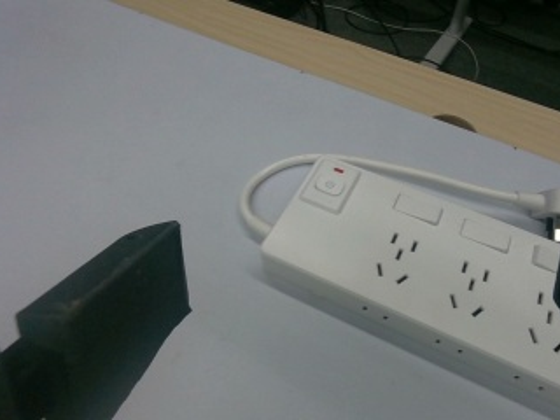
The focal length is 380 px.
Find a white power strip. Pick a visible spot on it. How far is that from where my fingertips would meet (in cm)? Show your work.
Where the fingertips would meet: pixel (363, 231), depth ≈ 11.2 cm
White power strip: pixel (443, 273), depth ≈ 21.9 cm
Ahead = object depth - fingertip depth = 21.9 - 11.2 = 10.7 cm
Right of the fingertips ≈ 5.5 cm
Down from the fingertips ≈ 3.1 cm
Straight-line distance = √(ahead² + right² + down²) = √(10.7² + 5.5² + 3.1²) = 12.4 cm
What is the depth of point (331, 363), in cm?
21.3
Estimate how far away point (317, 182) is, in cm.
25.0
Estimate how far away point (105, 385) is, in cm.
6.3
